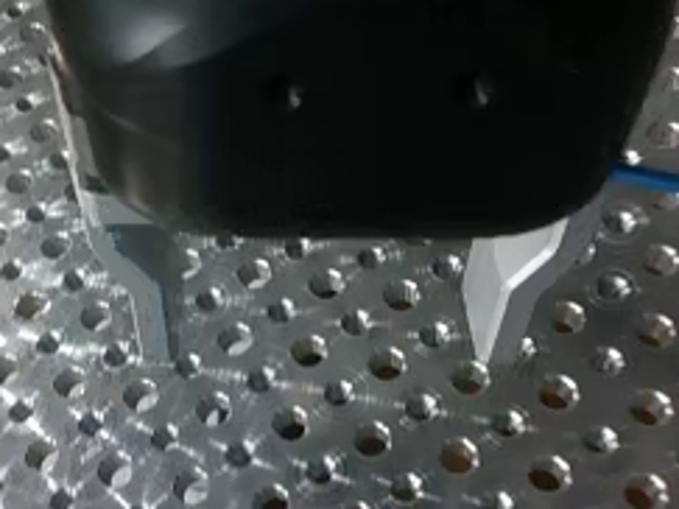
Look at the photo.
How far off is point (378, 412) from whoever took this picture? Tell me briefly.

Somewhere near 208 millimeters.

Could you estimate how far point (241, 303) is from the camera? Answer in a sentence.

I'd say 225 millimeters.

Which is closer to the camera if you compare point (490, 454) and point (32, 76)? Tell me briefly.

Should be point (490, 454).

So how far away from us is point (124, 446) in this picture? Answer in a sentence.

That's 208 millimeters.

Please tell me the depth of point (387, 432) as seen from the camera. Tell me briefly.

About 205 millimeters.

